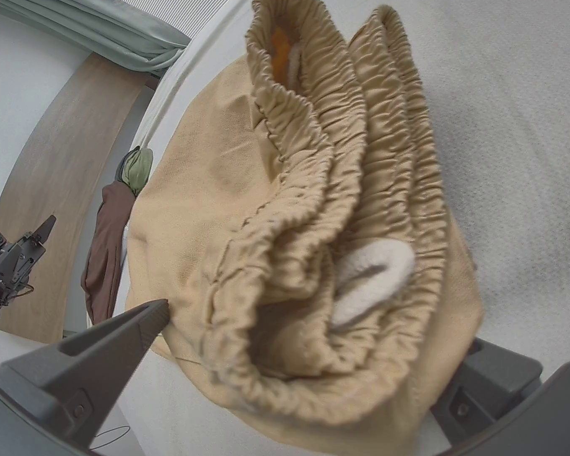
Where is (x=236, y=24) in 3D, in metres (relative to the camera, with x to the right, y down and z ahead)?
(-0.094, -0.409, 0.316)

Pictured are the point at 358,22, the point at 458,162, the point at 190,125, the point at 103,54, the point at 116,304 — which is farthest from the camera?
the point at 103,54

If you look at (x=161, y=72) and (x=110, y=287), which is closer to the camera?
(x=110, y=287)

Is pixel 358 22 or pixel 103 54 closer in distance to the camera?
pixel 358 22

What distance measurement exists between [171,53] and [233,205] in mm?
1333

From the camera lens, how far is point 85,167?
27.83 inches

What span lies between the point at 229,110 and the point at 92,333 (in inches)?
5.53

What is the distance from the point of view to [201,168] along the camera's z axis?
0.139m

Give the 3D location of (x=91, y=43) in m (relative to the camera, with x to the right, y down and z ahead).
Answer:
(-1.036, -0.952, 0.628)

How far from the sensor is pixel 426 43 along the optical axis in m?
0.077

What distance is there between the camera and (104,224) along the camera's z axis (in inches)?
16.82

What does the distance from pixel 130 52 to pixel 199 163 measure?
131.5 centimetres

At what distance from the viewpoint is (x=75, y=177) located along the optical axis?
666mm

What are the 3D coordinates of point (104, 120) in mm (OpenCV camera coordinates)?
(-897, -504, 775)

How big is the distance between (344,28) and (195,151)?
0.148m

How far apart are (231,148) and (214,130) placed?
2.2 centimetres

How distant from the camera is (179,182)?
0.147 metres

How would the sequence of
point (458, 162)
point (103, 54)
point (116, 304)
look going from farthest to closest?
1. point (103, 54)
2. point (116, 304)
3. point (458, 162)

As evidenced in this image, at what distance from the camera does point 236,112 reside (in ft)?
0.417

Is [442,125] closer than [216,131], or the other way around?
[442,125]

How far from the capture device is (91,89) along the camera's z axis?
0.712 metres

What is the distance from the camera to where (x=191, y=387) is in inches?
5.55

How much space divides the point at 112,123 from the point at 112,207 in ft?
2.437
